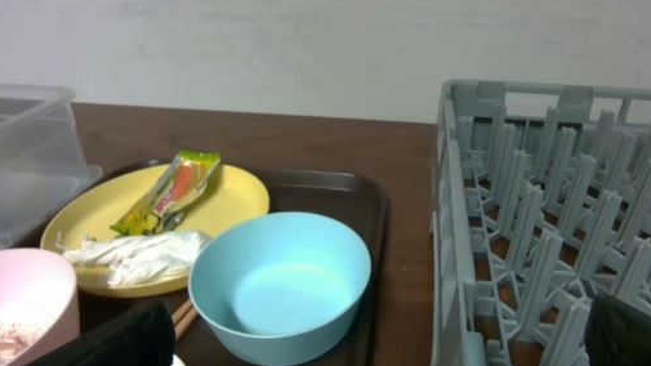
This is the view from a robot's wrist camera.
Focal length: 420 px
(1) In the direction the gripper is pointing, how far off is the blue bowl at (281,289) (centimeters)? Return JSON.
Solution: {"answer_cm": 18.4}
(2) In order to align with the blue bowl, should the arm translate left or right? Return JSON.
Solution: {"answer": "left"}
